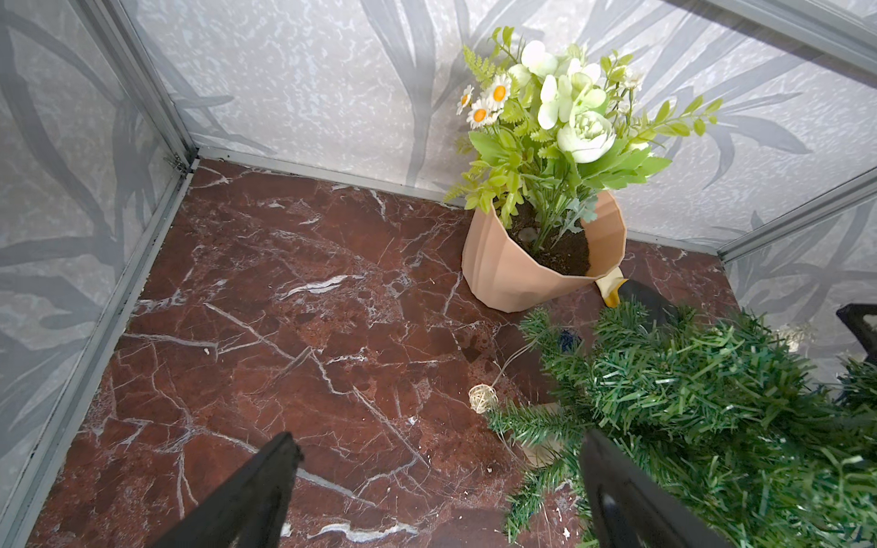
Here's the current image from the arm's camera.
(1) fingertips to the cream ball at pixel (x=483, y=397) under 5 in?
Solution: no
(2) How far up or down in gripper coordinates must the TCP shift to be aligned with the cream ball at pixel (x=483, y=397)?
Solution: 7.3 in down
